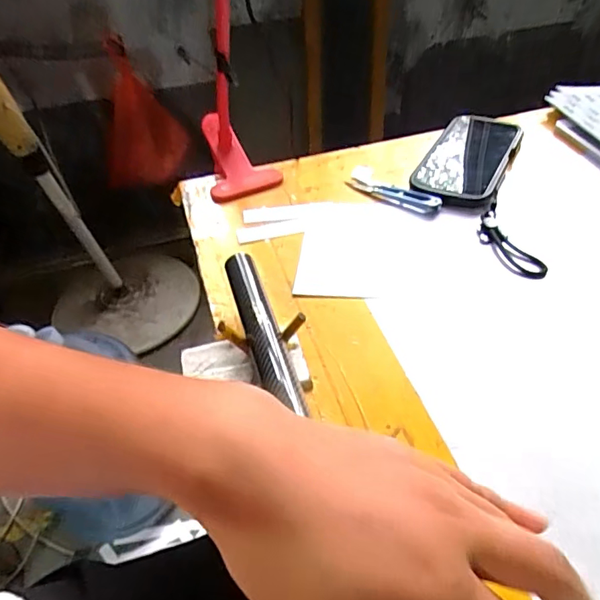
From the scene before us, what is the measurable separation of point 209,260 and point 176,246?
3.895 ft

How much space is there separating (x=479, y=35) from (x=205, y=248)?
149.2 cm

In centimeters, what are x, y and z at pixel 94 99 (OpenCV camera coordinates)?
(-53.1, -52.4, 136.2)

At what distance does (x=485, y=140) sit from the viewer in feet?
1.668

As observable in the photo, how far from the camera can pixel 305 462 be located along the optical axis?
0.566ft

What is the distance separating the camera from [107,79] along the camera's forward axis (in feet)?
3.982

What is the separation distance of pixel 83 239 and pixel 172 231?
31.0 centimetres

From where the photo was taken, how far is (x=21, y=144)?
1.079m

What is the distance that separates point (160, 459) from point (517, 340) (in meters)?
0.337

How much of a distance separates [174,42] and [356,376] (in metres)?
1.293

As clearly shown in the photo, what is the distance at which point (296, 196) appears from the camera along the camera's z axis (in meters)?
0.487

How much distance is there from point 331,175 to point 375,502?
399 millimetres

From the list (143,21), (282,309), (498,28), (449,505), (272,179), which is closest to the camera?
(449,505)

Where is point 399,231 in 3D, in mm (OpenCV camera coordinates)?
(97, -65, 464)

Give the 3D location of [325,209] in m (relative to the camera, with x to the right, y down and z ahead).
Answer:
(0.026, -0.088, 0.476)

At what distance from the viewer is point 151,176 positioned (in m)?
1.463

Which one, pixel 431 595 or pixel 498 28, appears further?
pixel 498 28

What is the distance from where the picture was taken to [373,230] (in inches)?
18.59

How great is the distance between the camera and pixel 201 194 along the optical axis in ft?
1.643

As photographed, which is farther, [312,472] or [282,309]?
[282,309]

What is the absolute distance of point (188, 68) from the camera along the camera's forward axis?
4.527 feet

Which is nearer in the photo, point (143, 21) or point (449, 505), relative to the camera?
point (449, 505)

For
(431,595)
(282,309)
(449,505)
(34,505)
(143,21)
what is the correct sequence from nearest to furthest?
1. (431,595)
2. (449,505)
3. (282,309)
4. (34,505)
5. (143,21)
